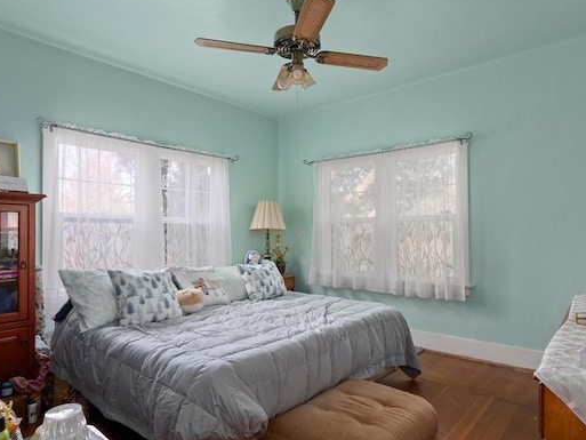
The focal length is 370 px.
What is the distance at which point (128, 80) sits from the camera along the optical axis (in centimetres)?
352

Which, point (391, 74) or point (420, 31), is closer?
point (420, 31)

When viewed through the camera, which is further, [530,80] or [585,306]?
[530,80]

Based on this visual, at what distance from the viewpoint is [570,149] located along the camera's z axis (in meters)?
2.87

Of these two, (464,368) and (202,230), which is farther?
(202,230)

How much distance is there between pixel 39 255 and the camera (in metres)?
2.94

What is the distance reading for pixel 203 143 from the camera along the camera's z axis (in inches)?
162

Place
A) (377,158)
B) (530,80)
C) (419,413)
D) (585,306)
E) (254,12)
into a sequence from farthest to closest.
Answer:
(377,158), (530,80), (254,12), (585,306), (419,413)

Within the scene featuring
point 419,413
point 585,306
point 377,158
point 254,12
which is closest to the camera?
point 419,413

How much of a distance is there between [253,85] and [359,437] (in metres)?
3.31

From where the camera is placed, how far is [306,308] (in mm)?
2836

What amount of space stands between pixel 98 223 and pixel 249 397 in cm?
227

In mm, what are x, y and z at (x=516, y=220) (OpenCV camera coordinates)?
(1927, 1, 3120)

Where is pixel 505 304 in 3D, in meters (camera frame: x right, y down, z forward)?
(1.86, 0.74, 3.17)

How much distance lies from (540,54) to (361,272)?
256cm

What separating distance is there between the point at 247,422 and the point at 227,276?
181cm

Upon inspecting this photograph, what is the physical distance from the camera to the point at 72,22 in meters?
2.76

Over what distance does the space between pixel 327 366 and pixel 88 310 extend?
1.55 meters

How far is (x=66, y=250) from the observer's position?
3067 mm

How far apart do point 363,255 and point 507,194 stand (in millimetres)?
1526

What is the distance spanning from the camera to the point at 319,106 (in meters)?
4.50

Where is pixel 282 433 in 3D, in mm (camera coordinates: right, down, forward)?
(-43, 949, 1649)

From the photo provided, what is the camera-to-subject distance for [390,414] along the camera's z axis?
1657 mm
